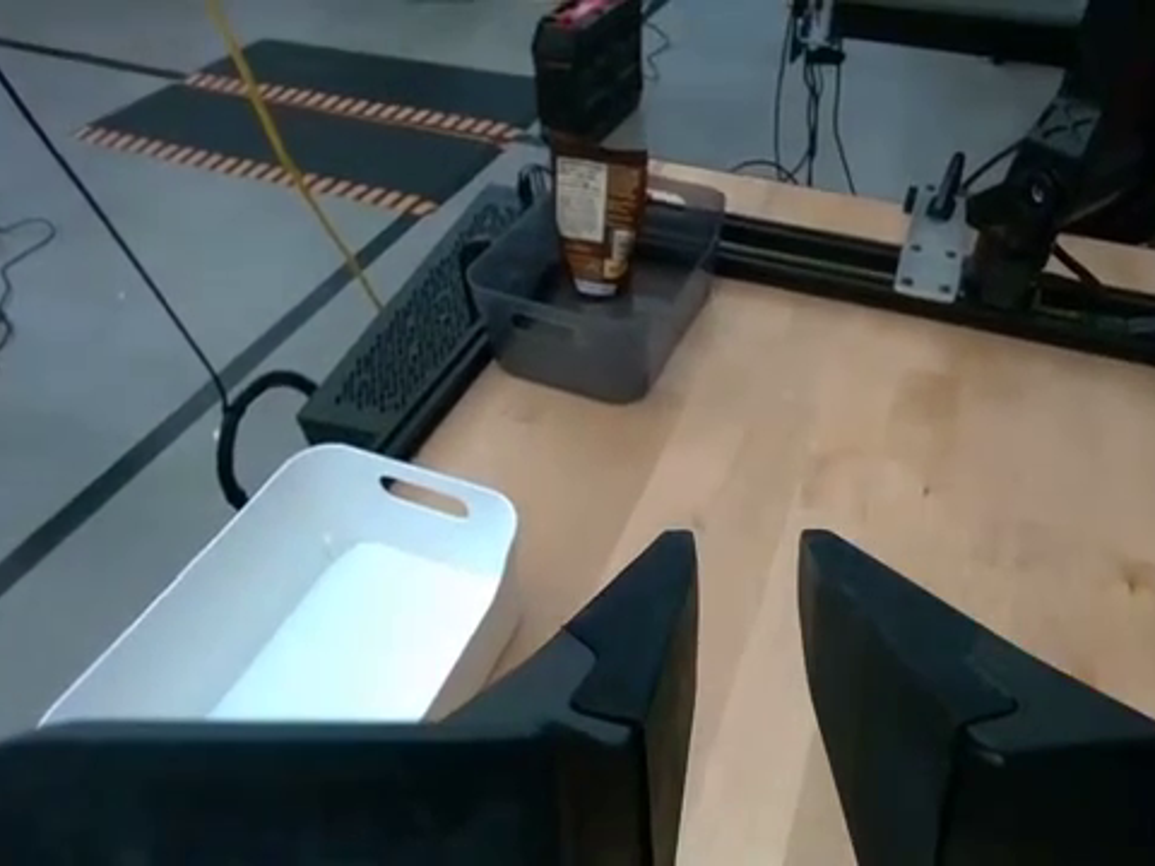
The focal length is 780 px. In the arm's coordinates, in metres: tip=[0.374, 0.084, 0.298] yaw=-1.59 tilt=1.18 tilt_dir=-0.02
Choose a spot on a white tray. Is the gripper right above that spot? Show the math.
White tray: at (338, 614)
Where the gripper would land: below the picture
Offset right in the picture ≈ -0.199 m
Offset up in the picture ≈ 0.193 m
Picture right, in the arm's axes = (cos(yaw), sin(yaw)) = (cos(-1.59), sin(-1.59)) = (-0.019, -1.000)
Picture up, in the arm's axes = (-sin(yaw), cos(yaw)) = (1.000, -0.019)
Move = offset right × picture right + offset up × picture up = -0.199 × (-0.019, -1.000) + 0.193 × (1.000, -0.019) = (0.197, 0.195) m
New position = tip + move = (0.374, 0.084) + (0.197, 0.195) = (0.571, 0.279) m
Length of the move = √(0.197² + 0.195²) = 0.277 m
Lined up (within 0.02 m)? 0.277 ≥ 0.02, so no
